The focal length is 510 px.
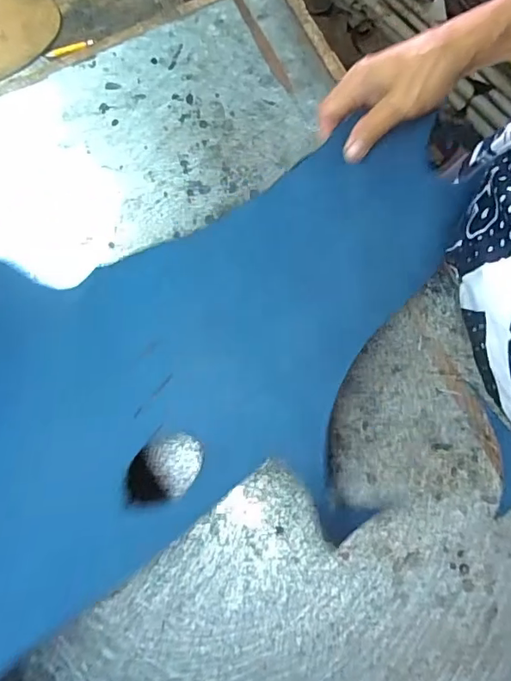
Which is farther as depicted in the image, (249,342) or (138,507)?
(249,342)

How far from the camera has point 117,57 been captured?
518 mm

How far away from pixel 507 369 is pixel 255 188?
0.955 ft

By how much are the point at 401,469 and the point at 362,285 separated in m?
0.162

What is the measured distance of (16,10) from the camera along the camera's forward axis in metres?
0.558

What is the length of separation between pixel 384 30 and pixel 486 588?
1.637 metres

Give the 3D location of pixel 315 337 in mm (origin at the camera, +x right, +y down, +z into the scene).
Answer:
(50, -7, 421)

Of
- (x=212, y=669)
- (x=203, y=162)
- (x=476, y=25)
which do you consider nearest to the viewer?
(x=476, y=25)

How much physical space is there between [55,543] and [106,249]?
0.846 feet

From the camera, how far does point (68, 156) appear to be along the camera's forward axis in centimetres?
51.0

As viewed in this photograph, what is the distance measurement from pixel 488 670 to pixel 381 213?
14.38 inches

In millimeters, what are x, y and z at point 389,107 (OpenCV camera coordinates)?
(107, -187, 377)

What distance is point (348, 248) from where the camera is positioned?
0.426m

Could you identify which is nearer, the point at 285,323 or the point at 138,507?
the point at 138,507

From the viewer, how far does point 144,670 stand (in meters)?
0.448

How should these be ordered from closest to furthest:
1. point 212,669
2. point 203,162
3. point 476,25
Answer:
point 476,25 < point 212,669 < point 203,162

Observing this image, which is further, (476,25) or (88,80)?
(88,80)

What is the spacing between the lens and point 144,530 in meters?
0.361

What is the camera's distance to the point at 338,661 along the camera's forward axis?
44.4cm

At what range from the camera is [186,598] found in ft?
1.493

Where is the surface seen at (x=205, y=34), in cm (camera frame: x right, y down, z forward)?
(-5.5, -33.9, 51.5)

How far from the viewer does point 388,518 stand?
45.7 centimetres

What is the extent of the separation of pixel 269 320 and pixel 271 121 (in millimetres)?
229
